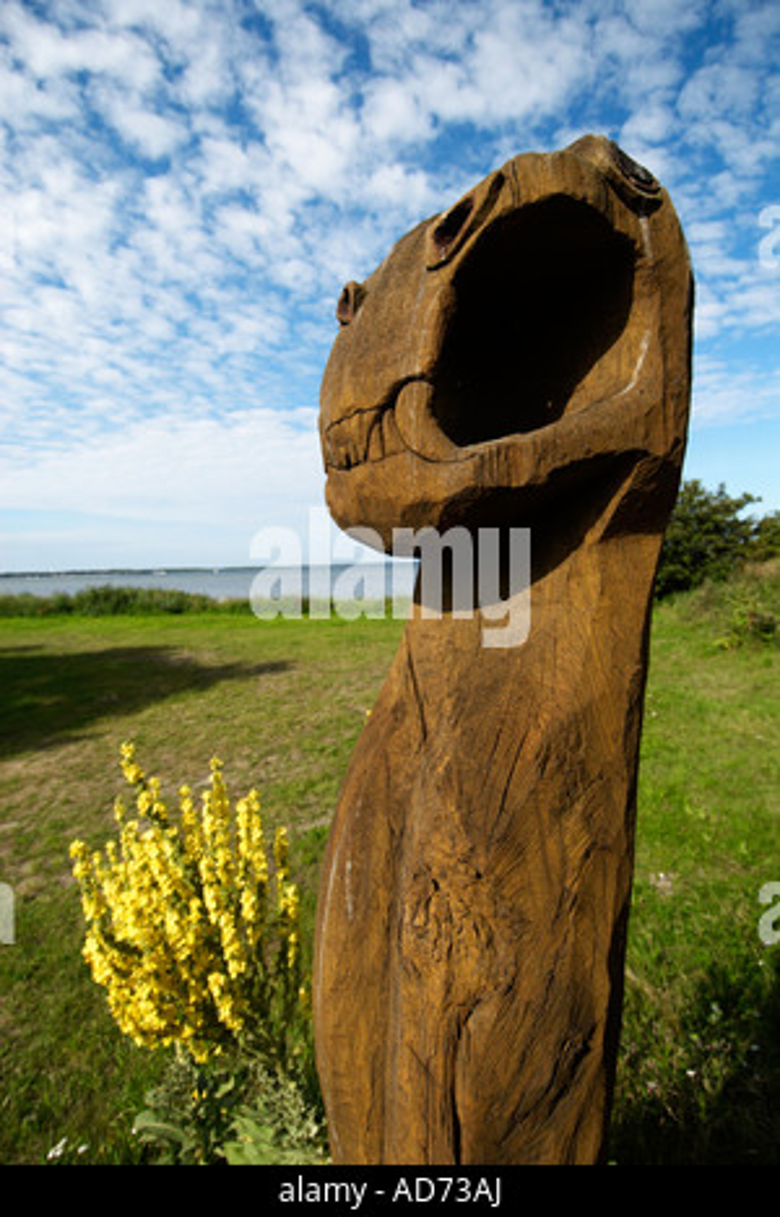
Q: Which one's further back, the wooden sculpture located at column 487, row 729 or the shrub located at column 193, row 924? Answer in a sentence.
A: The shrub is further.
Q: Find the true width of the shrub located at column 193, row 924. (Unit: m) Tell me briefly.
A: roughly 0.55 metres
